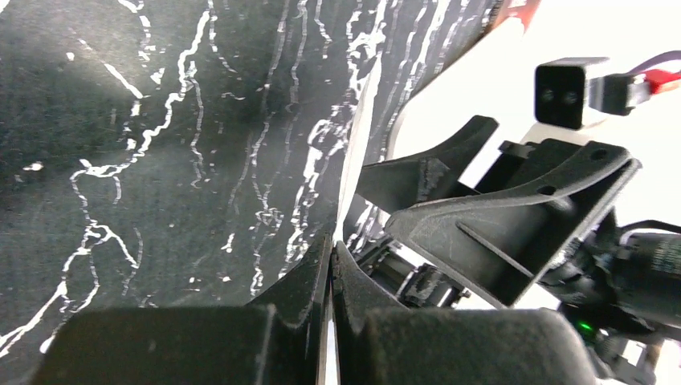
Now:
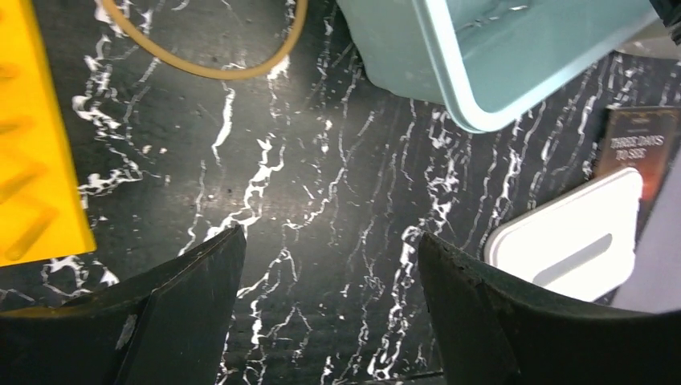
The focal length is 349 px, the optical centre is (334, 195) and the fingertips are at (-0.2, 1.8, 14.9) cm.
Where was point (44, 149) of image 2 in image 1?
out of view
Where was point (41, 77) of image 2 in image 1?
out of view
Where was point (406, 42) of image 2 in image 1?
out of view
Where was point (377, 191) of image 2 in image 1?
[275, 65]
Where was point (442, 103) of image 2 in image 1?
out of view
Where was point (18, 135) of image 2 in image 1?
out of view
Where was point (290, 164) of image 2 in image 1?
out of view
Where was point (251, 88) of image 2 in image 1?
out of view
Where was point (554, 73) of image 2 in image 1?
out of view
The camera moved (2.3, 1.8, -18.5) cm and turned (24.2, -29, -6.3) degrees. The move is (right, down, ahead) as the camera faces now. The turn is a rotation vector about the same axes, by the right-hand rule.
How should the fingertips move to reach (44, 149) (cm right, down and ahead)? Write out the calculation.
Match in image 1: out of view, so can't triangulate
Depth ≈ 23.3 cm
Right of the camera ≈ -19.7 cm
Down from the camera ≈ -3.2 cm
From the fingertips = (right, down, depth) − fingertips = (-19.7, -3.2, 23.3) − (-0.2, 1.8, 14.9) = (-19.5, -5.0, 8.4) cm
Would the fingertips close on that exact spot? no
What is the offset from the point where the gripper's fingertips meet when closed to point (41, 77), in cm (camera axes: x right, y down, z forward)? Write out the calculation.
Match in image 1: out of view, so can't triangulate
Depth ≈ 22.5 cm
Right of the camera ≈ -19.2 cm
Down from the camera ≈ -7.8 cm
From the fingertips = (right, down, depth) − fingertips = (-19.2, -7.8, 22.5) − (-0.2, 1.8, 14.9) = (-19.0, -9.6, 7.6) cm
Would the fingertips close on that exact spot? no
